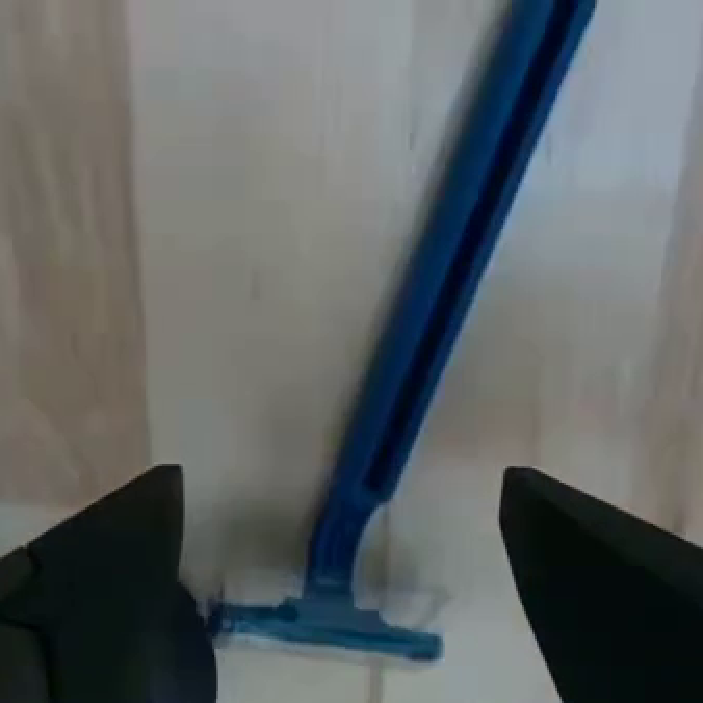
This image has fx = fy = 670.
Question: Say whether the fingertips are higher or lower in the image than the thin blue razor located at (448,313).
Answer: The fingertips are lower in the image.

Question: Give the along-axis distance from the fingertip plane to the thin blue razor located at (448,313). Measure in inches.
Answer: It's 0.5 in.

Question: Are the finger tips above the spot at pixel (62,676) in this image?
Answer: Yes.

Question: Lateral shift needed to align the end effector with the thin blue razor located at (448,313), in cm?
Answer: Just about 1.8 cm right.

